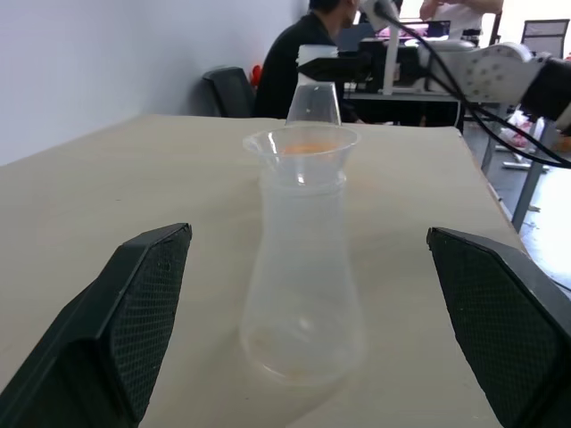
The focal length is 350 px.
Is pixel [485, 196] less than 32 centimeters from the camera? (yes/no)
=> no
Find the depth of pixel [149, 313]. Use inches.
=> It's roughly 2.8 inches from the lens.
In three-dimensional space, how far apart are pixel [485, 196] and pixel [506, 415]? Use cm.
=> I'd say 45.6 centimeters.
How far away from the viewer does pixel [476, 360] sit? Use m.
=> Looks like 0.076 meters.
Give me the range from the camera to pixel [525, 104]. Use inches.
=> 13.8 inches, roughly.
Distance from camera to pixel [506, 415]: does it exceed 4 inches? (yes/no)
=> no
